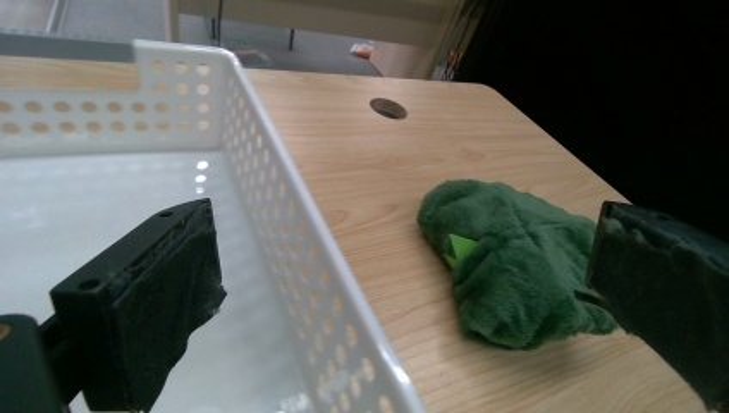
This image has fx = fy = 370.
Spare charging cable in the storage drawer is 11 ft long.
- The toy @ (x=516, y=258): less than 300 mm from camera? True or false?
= True.
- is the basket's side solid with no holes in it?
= No, the basket's side is full of small holes.
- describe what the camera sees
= A gripper's two dark fingers are over a light wood table with a white perforated plastic basket on the left and a fuzzy green plush item on the right.
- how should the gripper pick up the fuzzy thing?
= Gentle squeeze, it's soft
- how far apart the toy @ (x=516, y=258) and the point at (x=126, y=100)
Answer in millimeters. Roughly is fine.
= 292
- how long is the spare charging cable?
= 11 ft
